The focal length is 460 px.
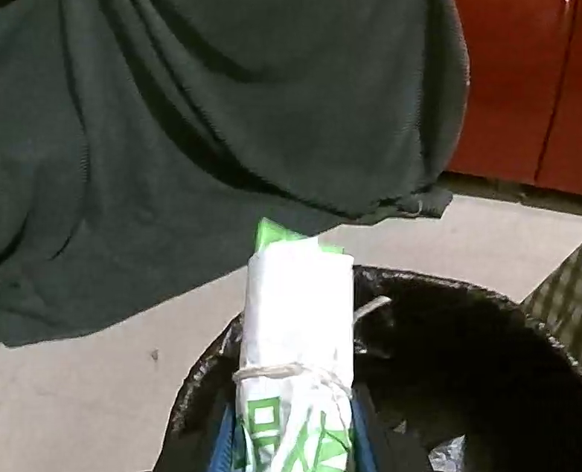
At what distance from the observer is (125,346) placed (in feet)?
2.94

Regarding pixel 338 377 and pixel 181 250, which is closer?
pixel 338 377

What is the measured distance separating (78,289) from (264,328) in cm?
104.4

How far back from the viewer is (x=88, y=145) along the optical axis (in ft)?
3.72

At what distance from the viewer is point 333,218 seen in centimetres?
121.4

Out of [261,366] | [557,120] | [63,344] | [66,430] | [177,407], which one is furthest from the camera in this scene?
[557,120]

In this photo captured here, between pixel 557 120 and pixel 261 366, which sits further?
pixel 557 120

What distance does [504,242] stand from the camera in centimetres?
114.2

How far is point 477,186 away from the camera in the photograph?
1322mm

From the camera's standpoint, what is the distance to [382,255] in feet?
3.61

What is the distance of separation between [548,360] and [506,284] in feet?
2.88

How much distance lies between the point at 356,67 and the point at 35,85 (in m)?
0.86

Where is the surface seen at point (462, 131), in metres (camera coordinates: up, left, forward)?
(0.297, -0.467, 1.181)

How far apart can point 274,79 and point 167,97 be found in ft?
0.96

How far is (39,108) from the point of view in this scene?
3.562 feet

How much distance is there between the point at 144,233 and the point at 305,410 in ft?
3.77

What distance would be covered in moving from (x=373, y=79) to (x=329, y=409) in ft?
3.68

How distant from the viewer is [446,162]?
1.21 meters

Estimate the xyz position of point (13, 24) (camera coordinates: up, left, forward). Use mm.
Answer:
(622, 775, 1030)

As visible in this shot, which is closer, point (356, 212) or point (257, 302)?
point (257, 302)

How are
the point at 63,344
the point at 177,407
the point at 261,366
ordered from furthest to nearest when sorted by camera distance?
the point at 63,344 → the point at 177,407 → the point at 261,366

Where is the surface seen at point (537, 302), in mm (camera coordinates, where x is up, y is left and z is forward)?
(-77, -313, 518)

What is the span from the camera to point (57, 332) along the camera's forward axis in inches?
36.06
